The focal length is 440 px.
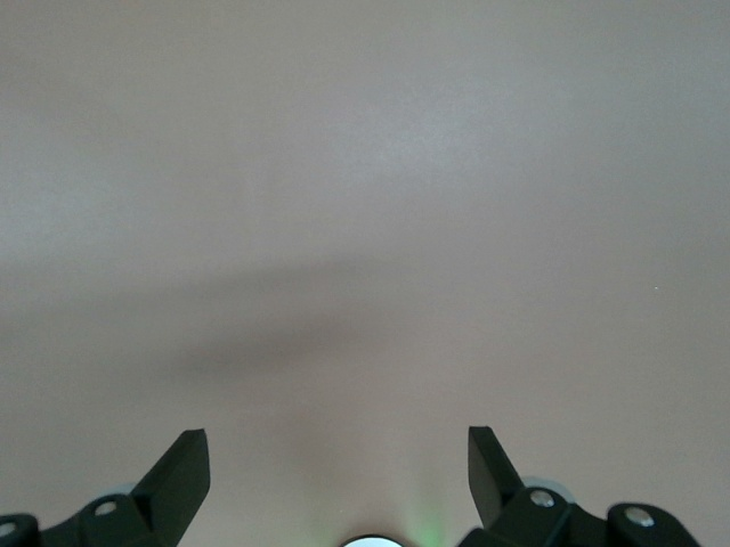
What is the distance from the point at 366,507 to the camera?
70.6cm

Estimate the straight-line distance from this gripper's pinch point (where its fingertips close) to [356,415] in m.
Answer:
0.534

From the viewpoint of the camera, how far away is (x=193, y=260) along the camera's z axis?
2.071ft

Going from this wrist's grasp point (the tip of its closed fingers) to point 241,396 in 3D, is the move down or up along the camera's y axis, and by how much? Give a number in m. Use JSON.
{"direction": "down", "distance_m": 0.124}

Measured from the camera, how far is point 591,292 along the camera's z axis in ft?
2.083

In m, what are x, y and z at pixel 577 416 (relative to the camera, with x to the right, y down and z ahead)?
(0.322, 0.217, 0.672)

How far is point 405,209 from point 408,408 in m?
0.301

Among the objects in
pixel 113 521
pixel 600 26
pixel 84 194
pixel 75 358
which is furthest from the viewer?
pixel 75 358

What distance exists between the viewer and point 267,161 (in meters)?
0.606

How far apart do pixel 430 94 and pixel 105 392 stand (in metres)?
0.648

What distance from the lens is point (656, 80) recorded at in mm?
581

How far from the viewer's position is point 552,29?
57.0 centimetres

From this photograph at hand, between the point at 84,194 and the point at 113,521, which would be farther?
the point at 84,194

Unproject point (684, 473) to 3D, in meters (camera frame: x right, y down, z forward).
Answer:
(0.500, 0.313, 0.690)

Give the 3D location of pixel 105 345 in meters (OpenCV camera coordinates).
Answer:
(-0.392, 0.106, 0.655)

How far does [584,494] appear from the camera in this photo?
69.8 centimetres

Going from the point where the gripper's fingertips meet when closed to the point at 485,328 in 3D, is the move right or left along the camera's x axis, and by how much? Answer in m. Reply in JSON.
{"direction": "right", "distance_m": 0.183}

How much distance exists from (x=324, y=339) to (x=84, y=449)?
0.424 m

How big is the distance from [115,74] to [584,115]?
63.1 cm

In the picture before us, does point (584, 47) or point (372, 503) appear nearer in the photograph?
point (584, 47)

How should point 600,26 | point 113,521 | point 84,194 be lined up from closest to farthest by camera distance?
1. point 113,521
2. point 600,26
3. point 84,194

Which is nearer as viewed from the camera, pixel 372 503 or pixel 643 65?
pixel 643 65

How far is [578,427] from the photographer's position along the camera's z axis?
0.676m

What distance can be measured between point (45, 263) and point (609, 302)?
0.820 metres

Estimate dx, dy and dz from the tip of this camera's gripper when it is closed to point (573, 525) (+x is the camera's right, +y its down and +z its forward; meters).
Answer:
(0.057, -0.003, -0.064)

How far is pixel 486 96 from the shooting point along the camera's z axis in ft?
1.926
